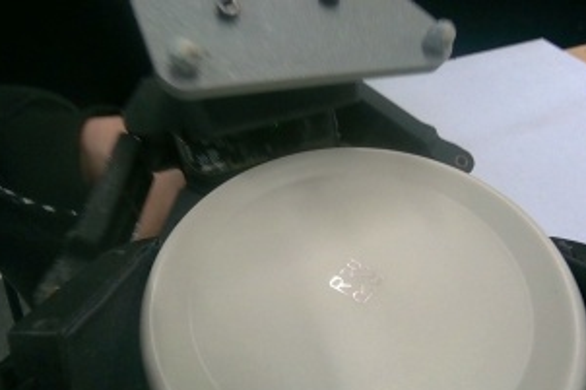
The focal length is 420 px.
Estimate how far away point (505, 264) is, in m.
0.081
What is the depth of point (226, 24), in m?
0.081
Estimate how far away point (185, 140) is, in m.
0.119
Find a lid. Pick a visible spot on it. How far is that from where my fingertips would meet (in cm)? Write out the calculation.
Where the fingertips would meet: pixel (345, 257), depth ≈ 11.2 cm
Lid: pixel (365, 332), depth ≈ 7.3 cm
Ahead = object depth − fingertip depth = 7.3 − 11.2 = -3.9 cm
Right of the fingertips ≈ 0.1 cm
Down from the fingertips ≈ 1.1 cm
Straight-line distance = √(ahead² + right² + down²) = √((-3.9)² + 0.1² + 1.1²) = 4.1 cm
